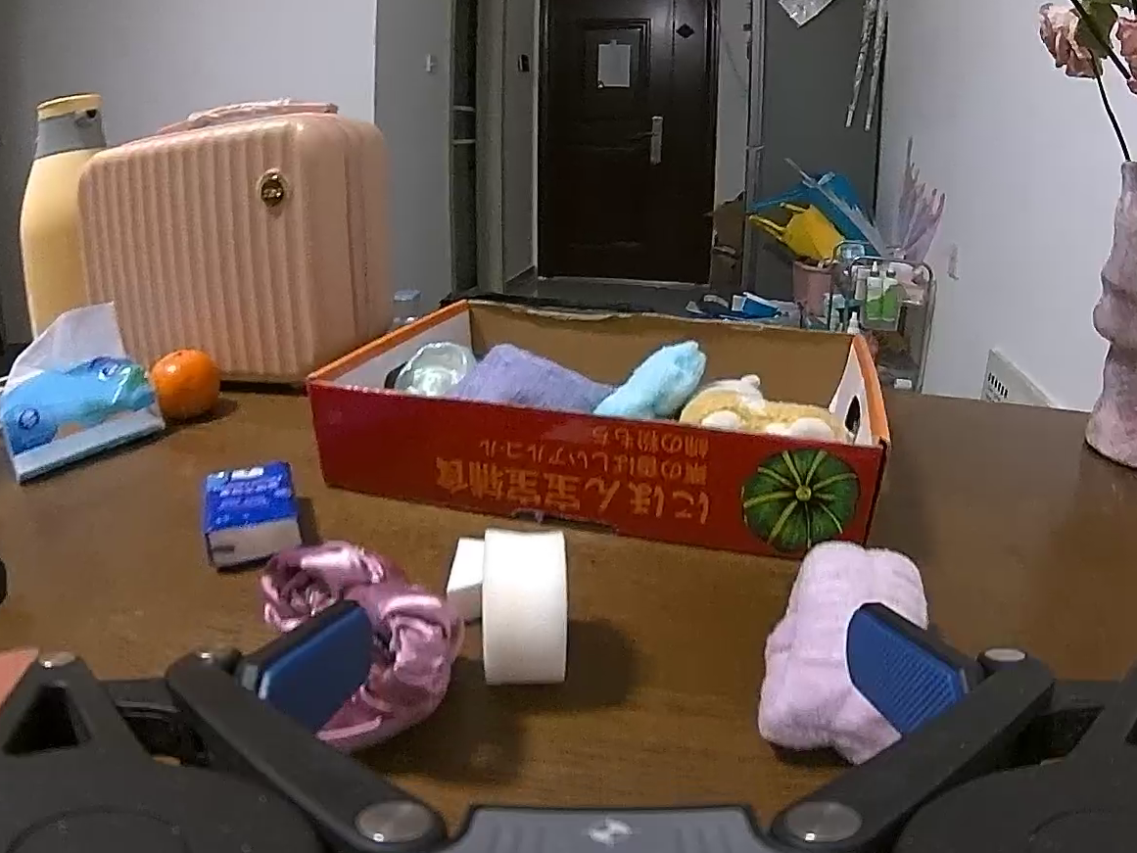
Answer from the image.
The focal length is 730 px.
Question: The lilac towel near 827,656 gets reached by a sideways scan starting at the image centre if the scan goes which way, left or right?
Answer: right

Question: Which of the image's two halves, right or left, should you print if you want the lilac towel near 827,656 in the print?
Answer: right

